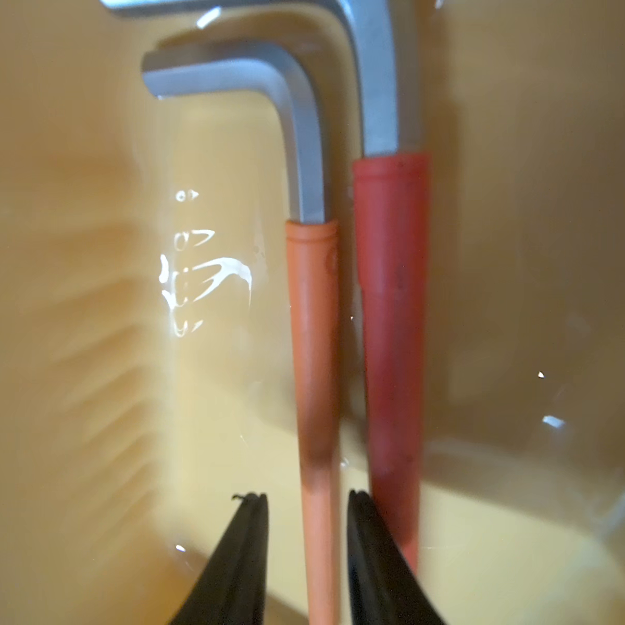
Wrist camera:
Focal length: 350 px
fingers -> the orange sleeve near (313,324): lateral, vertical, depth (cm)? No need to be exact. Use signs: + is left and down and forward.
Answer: +0, -5, +0
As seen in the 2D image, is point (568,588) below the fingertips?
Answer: yes
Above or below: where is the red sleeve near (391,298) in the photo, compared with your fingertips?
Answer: above
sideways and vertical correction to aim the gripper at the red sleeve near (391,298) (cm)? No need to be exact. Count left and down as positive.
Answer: -2, -6
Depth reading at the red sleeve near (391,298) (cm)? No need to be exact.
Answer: 7
